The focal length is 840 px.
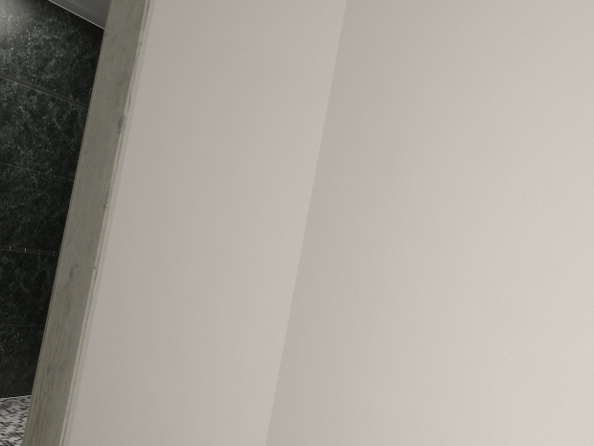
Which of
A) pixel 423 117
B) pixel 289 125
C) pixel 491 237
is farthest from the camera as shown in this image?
pixel 289 125

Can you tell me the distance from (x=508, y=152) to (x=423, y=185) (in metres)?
0.27

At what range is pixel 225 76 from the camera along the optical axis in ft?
9.45

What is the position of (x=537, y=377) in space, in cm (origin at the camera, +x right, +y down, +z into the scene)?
(64, 41, 221)

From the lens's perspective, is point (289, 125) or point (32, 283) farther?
point (32, 283)

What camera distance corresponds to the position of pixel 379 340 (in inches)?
98.0

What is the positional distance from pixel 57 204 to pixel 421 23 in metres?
4.33

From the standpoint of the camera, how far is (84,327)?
3.00 meters

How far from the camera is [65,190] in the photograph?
6334mm

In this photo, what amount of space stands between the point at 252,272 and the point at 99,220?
0.64m

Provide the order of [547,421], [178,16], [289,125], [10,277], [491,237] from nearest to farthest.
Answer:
[547,421] → [491,237] → [289,125] → [178,16] → [10,277]

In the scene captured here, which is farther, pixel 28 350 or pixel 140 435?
pixel 28 350

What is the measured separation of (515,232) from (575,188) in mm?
201

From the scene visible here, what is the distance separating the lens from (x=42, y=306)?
20.7 ft

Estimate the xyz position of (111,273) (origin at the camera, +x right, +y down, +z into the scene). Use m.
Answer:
(-0.65, 0.18, 2.98)

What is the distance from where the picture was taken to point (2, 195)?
5783 mm

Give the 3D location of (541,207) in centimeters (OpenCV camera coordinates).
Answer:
(67, -4, 226)

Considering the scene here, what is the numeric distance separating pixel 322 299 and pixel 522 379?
682 mm

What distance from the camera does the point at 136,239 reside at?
295cm

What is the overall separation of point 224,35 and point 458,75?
87 cm

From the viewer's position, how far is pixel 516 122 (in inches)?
92.0

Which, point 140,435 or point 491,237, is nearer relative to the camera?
point 491,237

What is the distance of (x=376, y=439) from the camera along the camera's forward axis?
8.03 feet
